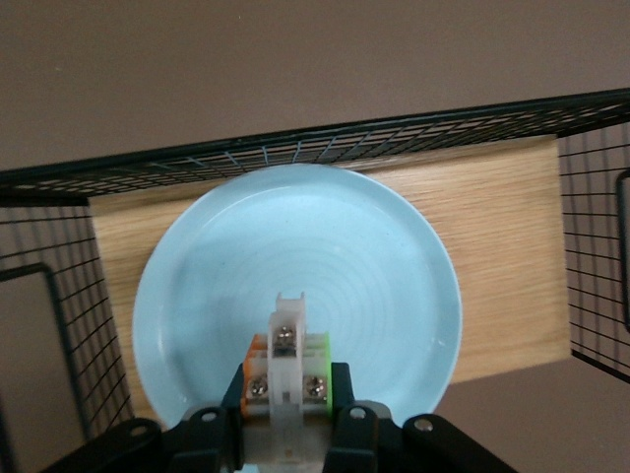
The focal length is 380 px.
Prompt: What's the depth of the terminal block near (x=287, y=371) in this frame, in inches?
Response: 4.8

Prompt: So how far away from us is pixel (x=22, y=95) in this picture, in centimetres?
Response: 34.4

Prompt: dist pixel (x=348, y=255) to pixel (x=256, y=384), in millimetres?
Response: 114

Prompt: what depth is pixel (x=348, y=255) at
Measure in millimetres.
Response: 227

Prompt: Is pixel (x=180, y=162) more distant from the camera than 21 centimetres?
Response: nope

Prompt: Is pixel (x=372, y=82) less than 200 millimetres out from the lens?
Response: nope

